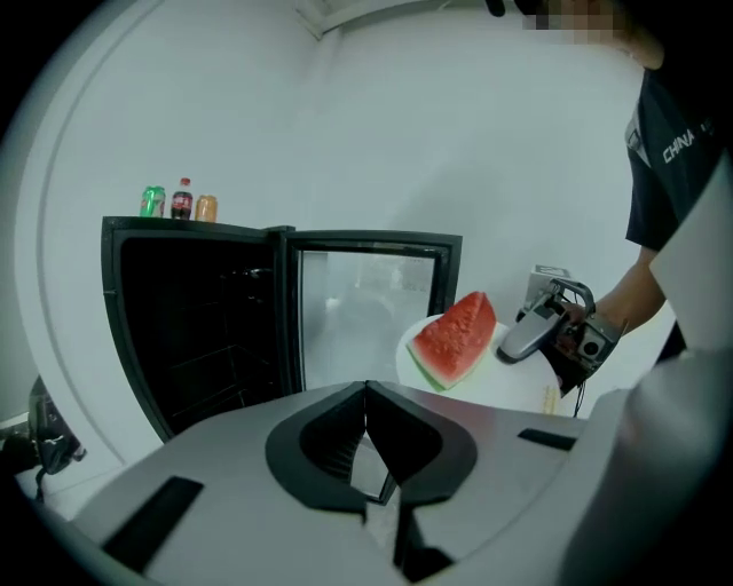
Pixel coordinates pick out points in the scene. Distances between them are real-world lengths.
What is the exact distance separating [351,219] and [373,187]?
153 mm

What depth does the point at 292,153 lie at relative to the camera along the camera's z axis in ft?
2.208

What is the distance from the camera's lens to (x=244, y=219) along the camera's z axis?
59.3 cm

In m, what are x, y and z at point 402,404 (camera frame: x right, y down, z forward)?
(0.017, 0.053, 0.074)

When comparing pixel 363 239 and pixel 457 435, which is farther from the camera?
pixel 363 239

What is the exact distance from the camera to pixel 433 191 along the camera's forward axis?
51.7 cm

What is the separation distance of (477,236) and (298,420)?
2.040 feet

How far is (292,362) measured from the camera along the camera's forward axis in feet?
1.500

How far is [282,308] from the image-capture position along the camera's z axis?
414mm

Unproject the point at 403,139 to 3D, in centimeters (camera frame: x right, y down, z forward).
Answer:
(14.0, -59.4, 51.8)

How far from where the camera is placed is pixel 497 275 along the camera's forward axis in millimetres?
477

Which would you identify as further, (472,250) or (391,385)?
(472,250)

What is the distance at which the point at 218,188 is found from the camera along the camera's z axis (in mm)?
470

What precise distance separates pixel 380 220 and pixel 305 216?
37.7 cm

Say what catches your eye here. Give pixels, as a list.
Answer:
- wedge (455,339)

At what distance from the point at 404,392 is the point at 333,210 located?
2.415ft

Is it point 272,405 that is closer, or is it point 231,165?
point 272,405

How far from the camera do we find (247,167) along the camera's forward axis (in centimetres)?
53.9
